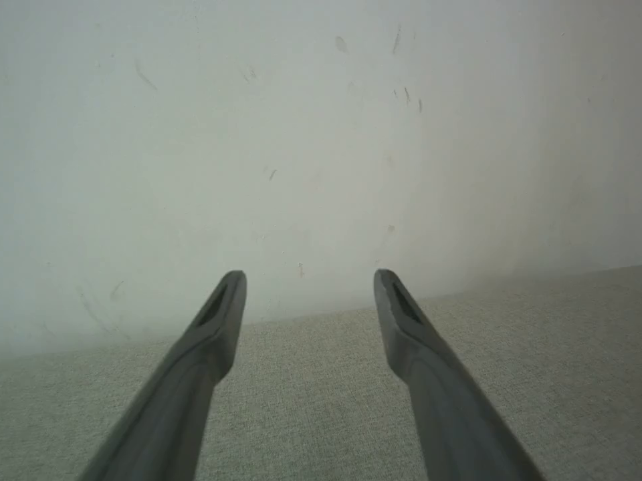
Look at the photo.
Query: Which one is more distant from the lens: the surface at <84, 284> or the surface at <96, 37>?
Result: surface at <84, 284>
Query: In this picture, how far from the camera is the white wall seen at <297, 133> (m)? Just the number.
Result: 0.376
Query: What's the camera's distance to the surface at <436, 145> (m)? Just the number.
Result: 0.418
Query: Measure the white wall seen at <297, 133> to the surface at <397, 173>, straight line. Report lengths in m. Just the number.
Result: 0.137
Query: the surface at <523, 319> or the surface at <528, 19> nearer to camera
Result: surface at <523, 319>
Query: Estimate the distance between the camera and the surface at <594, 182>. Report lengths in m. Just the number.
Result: 0.500
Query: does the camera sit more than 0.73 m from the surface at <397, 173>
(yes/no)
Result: No
